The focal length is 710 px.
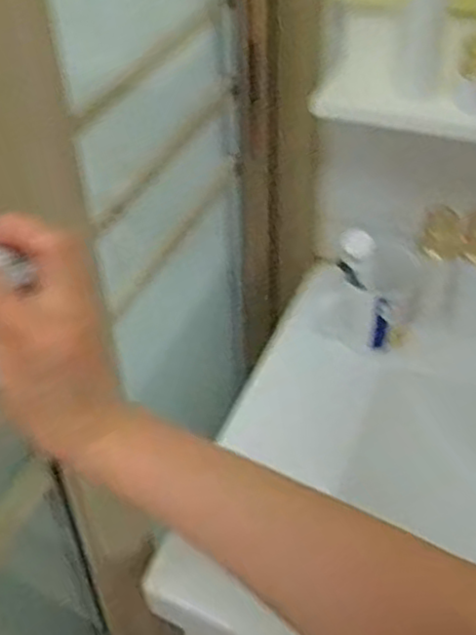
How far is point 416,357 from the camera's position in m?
0.94

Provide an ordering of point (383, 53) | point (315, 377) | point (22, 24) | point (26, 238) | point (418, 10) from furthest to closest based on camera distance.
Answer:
point (315, 377)
point (383, 53)
point (418, 10)
point (26, 238)
point (22, 24)

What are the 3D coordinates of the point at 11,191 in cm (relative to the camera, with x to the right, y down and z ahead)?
(-12.0, -6.6, 35.9)

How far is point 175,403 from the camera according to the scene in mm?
974

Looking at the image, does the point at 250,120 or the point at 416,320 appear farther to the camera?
the point at 416,320

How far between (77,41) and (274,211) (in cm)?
34.7

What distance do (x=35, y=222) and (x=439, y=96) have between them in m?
0.52

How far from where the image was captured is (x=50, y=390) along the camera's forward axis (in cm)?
37.6

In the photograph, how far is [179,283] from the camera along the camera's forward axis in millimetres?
924

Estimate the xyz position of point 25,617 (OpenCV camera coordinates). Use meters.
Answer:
(-0.343, 0.475, 1.188)

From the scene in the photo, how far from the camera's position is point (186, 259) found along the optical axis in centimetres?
91.4

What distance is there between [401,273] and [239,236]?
0.20 meters

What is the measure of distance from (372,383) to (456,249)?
0.731 feet

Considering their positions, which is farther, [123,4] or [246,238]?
[246,238]

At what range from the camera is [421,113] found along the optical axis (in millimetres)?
761

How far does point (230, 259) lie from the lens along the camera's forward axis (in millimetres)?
938

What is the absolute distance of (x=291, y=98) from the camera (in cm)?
85.9

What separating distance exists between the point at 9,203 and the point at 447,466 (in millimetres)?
771

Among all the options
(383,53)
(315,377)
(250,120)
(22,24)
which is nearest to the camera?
(22,24)

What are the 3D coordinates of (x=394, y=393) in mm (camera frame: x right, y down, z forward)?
(199, 93, 977)

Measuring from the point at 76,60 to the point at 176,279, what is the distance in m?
0.30

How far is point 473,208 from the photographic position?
81.9cm

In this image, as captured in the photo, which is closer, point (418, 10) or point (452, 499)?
point (418, 10)
